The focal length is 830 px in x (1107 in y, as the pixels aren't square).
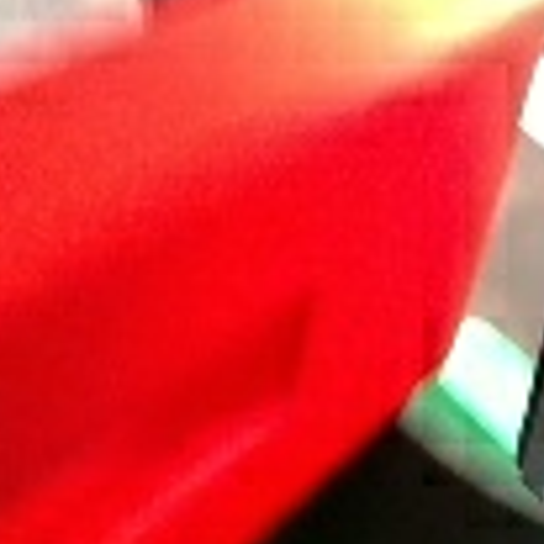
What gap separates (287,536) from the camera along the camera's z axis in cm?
16.5

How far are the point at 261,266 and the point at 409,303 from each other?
0.043 meters

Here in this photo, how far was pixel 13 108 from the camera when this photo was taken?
8.5cm

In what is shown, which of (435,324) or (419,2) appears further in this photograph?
(435,324)

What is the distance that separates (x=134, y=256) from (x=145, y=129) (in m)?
0.011

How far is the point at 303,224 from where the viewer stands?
104mm

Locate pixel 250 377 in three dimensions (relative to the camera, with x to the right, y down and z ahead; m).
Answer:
(-0.003, 0.011, 0.112)

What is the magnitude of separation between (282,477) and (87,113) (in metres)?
0.060

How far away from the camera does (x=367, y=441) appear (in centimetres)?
14.9

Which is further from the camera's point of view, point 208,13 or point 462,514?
point 462,514

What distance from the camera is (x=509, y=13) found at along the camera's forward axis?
0.122m

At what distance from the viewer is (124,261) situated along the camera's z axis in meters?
0.083

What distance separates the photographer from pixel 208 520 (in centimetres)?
11.8

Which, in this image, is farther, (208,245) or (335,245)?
(335,245)

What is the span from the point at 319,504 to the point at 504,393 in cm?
16.5

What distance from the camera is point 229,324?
10.1cm

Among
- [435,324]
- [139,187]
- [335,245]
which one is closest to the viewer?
[139,187]

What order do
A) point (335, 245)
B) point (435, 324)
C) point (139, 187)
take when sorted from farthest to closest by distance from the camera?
point (435, 324), point (335, 245), point (139, 187)

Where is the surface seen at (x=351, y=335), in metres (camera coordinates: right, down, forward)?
(0.012, 0.007, 0.127)

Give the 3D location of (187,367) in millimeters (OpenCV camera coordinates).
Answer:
(-10, 9, 99)

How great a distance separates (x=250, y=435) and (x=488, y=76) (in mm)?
53

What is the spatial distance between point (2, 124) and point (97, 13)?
0.361 m

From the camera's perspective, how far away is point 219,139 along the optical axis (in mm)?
90
